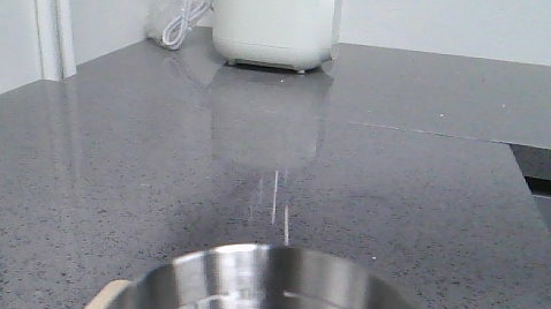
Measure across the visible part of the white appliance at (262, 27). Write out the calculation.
Real span ≈ 20.6 cm
Edge pixels: (213, 27), (338, 27)
Apparent span = 338 - 213 = 125 px
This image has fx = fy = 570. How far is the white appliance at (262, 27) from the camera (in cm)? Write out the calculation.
Depth = focal length × real span / apparent span = 570 × 20.6 / 125 = 93.9 cm
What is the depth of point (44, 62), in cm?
79.7
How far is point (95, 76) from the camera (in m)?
0.836
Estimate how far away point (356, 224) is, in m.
0.479
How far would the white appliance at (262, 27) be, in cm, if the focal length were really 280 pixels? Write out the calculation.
Depth = focal length × real span / apparent span = 280 × 20.6 / 125 = 46.1 cm
